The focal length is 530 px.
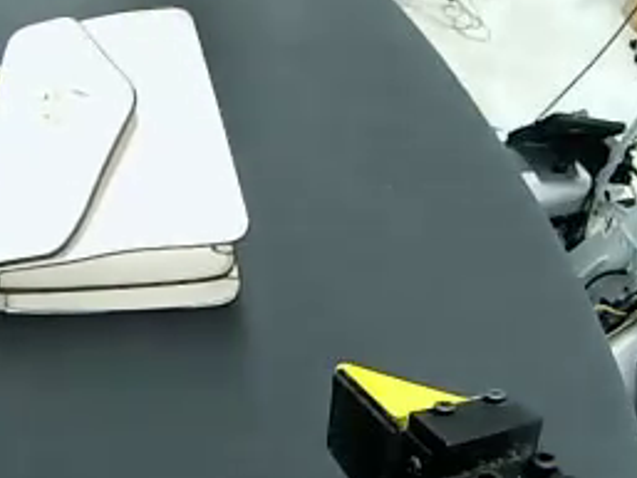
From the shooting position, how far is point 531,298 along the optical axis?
346 millimetres

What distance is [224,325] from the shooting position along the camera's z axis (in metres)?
0.28

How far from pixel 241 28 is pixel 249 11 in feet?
0.11

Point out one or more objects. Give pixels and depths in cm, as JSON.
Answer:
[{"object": "bag", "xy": [100, 162], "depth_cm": 24.0}]

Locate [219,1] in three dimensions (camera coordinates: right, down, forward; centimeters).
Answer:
(-8.6, -23.0, 46.6)

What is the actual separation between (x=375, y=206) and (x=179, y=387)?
177 millimetres

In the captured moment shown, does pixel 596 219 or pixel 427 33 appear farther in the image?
pixel 427 33

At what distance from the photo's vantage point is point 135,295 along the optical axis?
0.25 metres

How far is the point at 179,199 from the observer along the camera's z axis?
9.60 inches

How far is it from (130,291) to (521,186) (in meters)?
0.32

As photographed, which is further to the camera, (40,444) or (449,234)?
(449,234)

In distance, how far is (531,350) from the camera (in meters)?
0.32

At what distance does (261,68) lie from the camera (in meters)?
0.42

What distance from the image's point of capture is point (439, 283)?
0.33 m

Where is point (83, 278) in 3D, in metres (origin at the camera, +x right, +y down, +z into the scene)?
(-0.108, 0.020, 0.225)

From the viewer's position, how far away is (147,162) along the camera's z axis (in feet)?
0.83

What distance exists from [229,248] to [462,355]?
16.0 centimetres

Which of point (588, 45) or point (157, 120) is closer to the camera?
point (157, 120)
